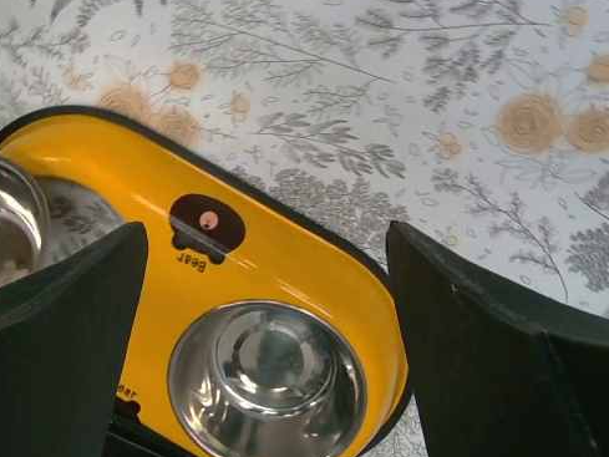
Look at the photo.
### distance from fingertips to the steel bowl at pixel x=268, y=389 in m?
The straight-line distance between the gripper tips and the steel bowl at pixel x=268, y=389 is 0.279 m.

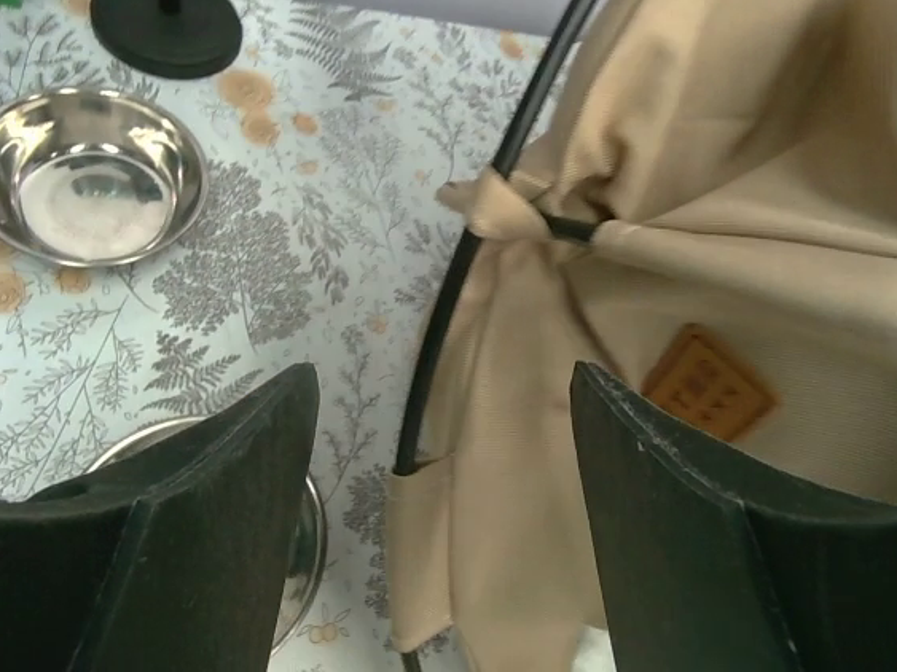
### distance from fingertips to the steel bowl at pixel x=83, y=177 in m?
The straight-line distance between the gripper tips and the steel bowl at pixel x=83, y=177 is 0.391 m.

